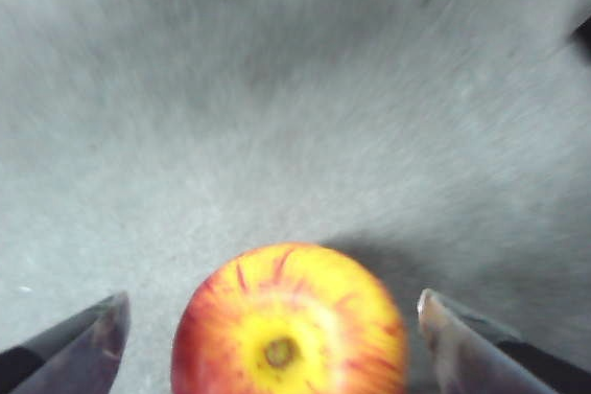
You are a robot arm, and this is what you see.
**How far apart sideways are the gripper tips and the apple located at (288, 349), and in what direction, in cm?**
0.3cm to the right

**How much up-down offset separates the apple located at (288, 349) from the TCP's approach line in the tool frame, in cm?**
0.4cm down

